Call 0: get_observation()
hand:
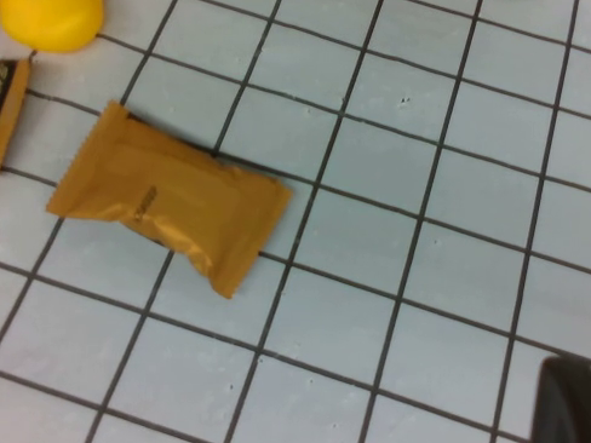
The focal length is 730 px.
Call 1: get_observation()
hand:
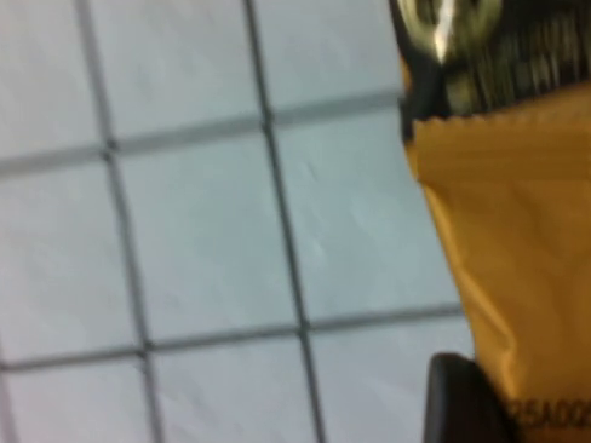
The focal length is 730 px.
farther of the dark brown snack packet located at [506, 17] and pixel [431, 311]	Pixel [431, 311].
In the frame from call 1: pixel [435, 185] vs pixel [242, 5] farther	Pixel [242, 5].
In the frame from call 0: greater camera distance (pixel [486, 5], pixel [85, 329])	Pixel [486, 5].
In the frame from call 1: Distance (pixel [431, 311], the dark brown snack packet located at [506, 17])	68 mm.
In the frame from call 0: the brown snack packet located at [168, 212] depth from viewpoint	291 mm.
